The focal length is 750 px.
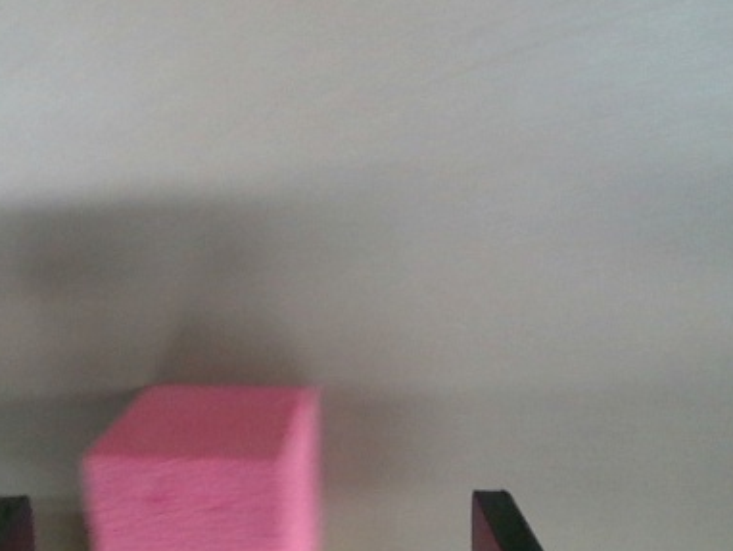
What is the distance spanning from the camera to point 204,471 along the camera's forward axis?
209 millimetres

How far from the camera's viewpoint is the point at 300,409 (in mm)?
249

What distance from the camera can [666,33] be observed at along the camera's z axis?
241mm

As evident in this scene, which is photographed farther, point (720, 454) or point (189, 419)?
point (720, 454)

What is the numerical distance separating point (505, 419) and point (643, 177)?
0.09 meters

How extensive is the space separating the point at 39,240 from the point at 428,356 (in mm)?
144

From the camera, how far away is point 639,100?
245mm

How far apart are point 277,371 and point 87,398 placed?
2.79 inches

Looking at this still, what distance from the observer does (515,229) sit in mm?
254

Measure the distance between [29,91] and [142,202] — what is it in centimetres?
5.6

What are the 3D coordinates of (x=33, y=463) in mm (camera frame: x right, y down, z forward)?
(-125, 71, 271)

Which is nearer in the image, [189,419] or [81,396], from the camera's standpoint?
[189,419]

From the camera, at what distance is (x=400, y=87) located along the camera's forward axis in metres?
0.24

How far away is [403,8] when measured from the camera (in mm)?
241

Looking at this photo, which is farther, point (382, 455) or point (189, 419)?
point (382, 455)

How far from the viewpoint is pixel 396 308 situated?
0.26 meters

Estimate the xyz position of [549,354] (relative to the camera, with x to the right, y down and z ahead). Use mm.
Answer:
(62, 27, 262)
